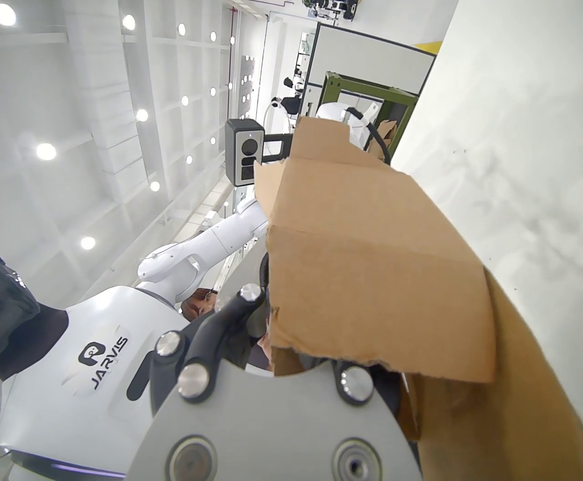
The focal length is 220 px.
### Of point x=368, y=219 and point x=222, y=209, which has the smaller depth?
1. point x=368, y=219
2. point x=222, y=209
1

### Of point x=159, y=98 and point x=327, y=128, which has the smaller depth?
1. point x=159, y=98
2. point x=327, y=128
2

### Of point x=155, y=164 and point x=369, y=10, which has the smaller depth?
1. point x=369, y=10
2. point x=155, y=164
1

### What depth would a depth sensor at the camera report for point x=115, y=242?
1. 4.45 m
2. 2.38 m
1

